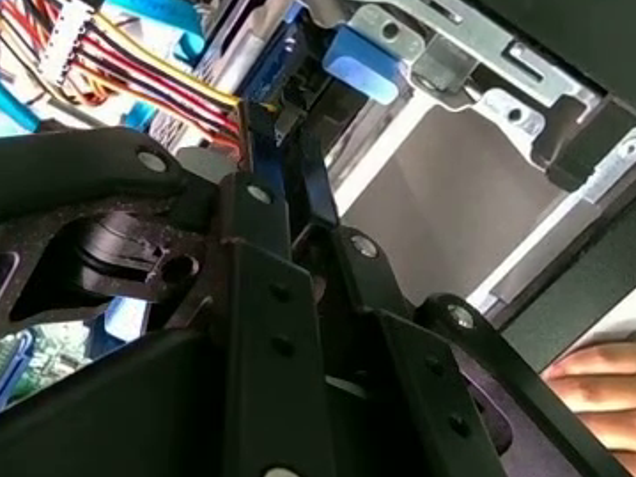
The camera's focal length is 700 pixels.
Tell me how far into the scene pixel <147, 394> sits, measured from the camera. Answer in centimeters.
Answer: Pixel <147, 394> lies at roughly 7.8 centimeters from the camera.
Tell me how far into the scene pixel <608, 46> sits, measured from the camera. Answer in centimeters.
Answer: Pixel <608, 46> lies at roughly 14.2 centimeters from the camera.
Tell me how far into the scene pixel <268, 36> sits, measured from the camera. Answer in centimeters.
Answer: Pixel <268, 36> lies at roughly 16.2 centimeters from the camera.
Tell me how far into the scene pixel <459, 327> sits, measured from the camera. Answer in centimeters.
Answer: Pixel <459, 327> lies at roughly 12.3 centimeters from the camera.
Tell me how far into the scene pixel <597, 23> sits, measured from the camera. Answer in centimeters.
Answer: Pixel <597, 23> lies at roughly 14.0 centimeters from the camera.
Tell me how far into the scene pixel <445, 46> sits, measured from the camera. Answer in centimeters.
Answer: Pixel <445, 46> lies at roughly 16.3 centimeters from the camera.
